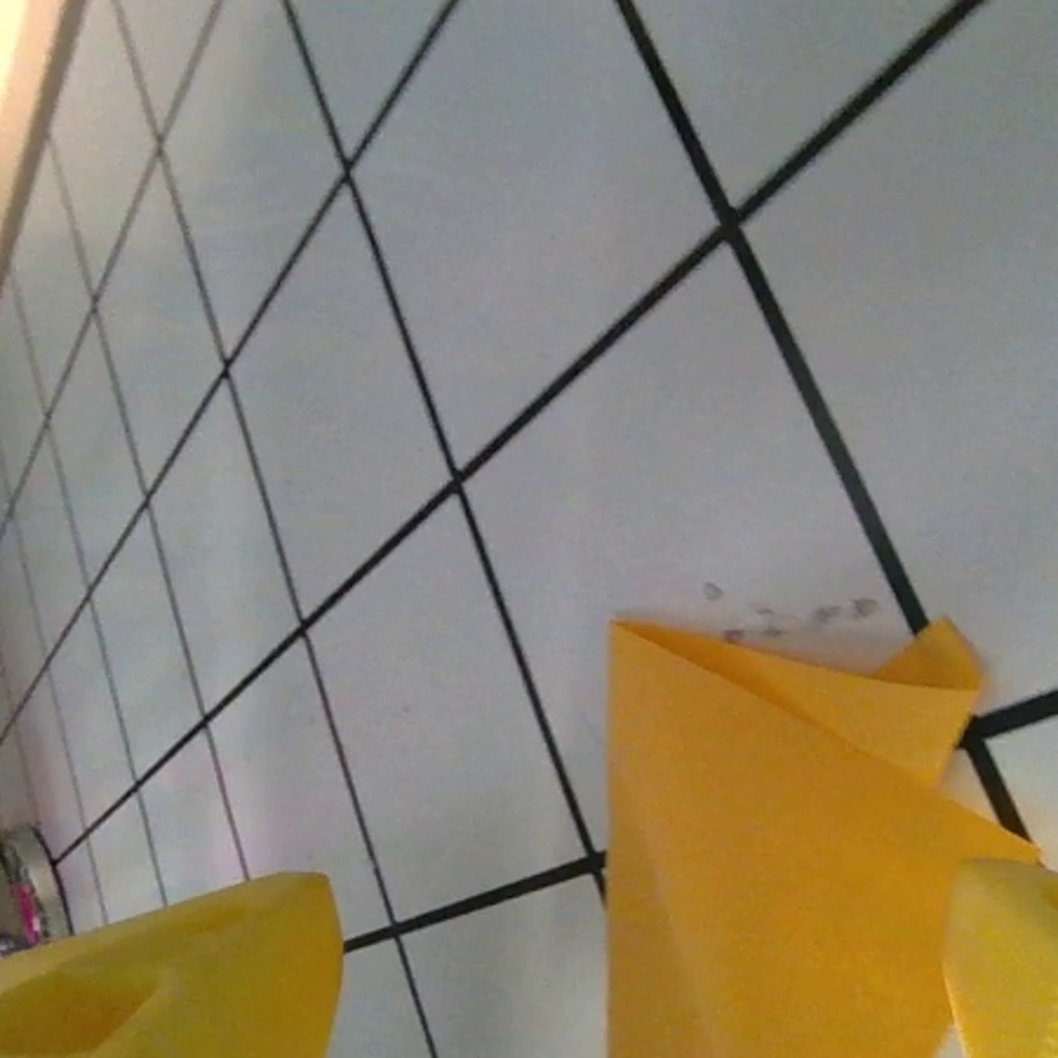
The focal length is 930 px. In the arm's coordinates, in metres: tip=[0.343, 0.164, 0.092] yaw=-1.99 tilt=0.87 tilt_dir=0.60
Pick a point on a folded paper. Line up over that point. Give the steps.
Folded paper: pixel (781, 918)
Going straight down, the gripper lands at: (986, 766)
Error right in the picture ~ -0.040 m
Error up in the picture ~ -0.036 m
Picture right, in the arm's axes = (cos(yaw), sin(yaw)) = (cos(-1.99), sin(-1.99)) = (-0.407, -0.913)
Picture up, in the arm's axes = (-sin(yaw), cos(yaw)) = (0.913, -0.407)
Move = error right * picture right + error up * picture up = -0.040 * (-0.407, -0.913) + (-0.036) * (0.913, -0.407) = (-0.017, 0.051) m
Target = tip + move = (0.343, 0.164) + (-0.017, 0.051) = (0.326, 0.215) m
Distance to move = sqrt((-0.017)**2 + 0.051**2) = 0.054 m
Lined up already (within 0.02 m)? 0.054 >= 0.02, so no
